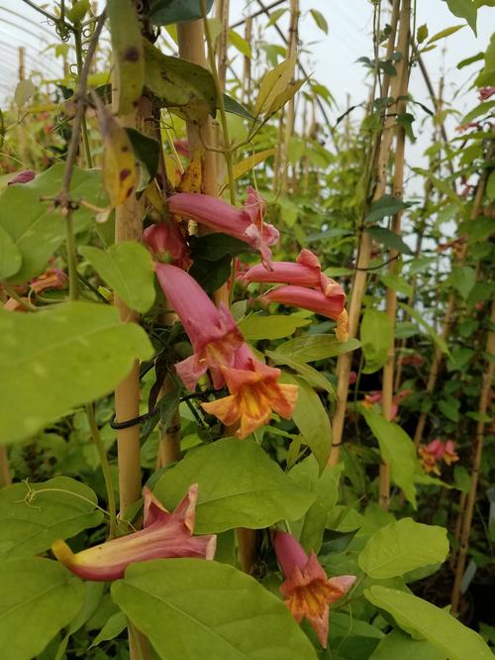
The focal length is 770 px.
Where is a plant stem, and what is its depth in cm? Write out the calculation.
Pixel: (103, 469)
Endpoints: (90, 403), (115, 536)
Span in pixels = sqrt((115 - 90)^2 + (536 - 403)^2) = 135 px
Real span ≈ 4.5 cm
Distance from the camera = focal length * real span / span in pixels = 770 * 4.5 / 135 = 25.7 cm
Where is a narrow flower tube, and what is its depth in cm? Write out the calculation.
Pixel: (143, 541)
Endpoints: (67, 567), (214, 535)
Span in pixels = sqrt((214 - 67)^2 + (567 - 535)^2) = 150 px
Real span ≈ 5.1 cm
Distance from the camera = focal length * real span / span in pixels = 770 * 5.1 / 150 = 26.2 cm
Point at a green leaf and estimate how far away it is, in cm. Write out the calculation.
Pixel: (234, 488)
Endpoints: (162, 476), (313, 499)
Span in pixels = sqrt((313 - 162)^2 + (499 - 476)^2) = 153 px
Real span ≈ 5.6 cm
Distance from the camera = focal length * real span / span in pixels = 770 * 5.6 / 153 = 28.2 cm
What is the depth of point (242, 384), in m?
0.268
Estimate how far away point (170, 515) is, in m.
0.265
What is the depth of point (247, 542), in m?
0.342
